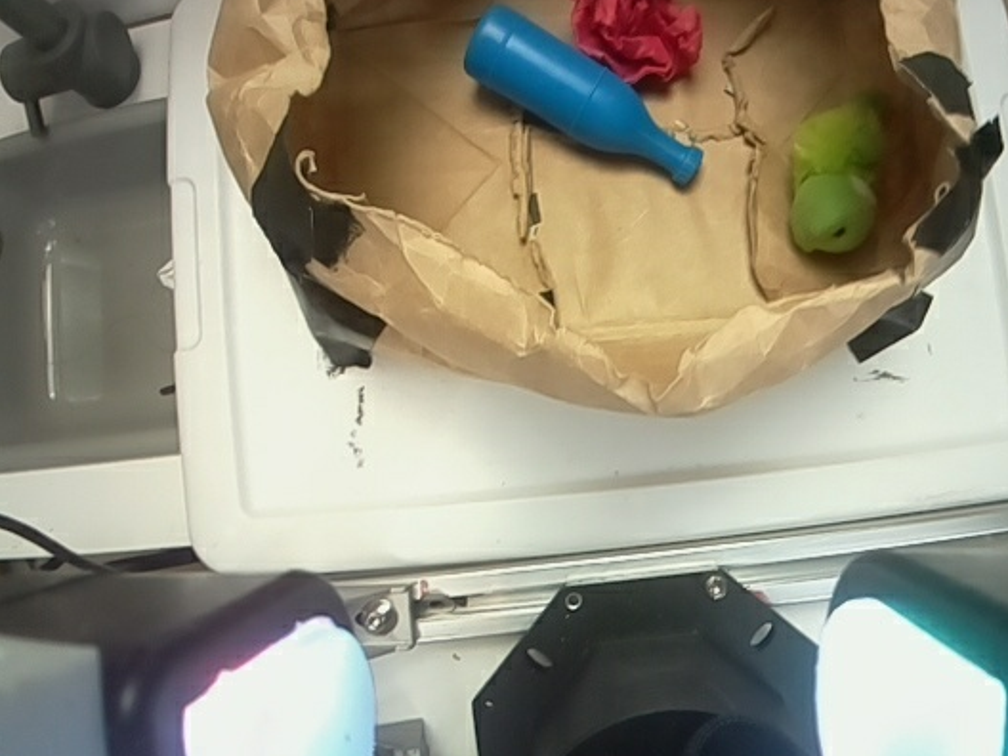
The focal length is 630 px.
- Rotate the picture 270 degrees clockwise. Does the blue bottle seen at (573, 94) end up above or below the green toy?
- below
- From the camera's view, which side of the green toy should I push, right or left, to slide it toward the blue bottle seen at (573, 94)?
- right
